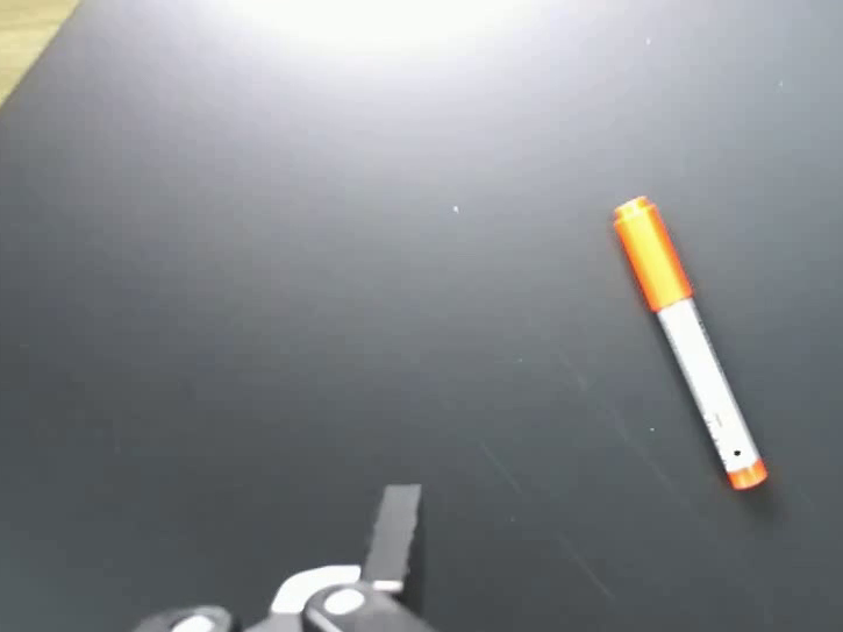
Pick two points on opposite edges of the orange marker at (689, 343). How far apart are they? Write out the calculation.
Actual size: about 14.1 cm
Edge pixels: (628, 201), (751, 488)
Apparent size = sqrt((751 - 628)^2 + (488 - 201)^2) = 312 px
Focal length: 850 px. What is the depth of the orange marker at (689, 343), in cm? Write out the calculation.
Distance from the camera = focal length * actual size / apparent size = 850 * 14.1 / 312 = 38.4 cm
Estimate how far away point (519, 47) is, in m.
0.387
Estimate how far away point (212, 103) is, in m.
0.413
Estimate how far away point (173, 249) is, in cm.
42.9
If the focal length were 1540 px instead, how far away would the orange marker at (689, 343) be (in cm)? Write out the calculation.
Distance from the camera = focal length * actual size / apparent size = 1540 * 14.1 / 312 = 69.6 cm
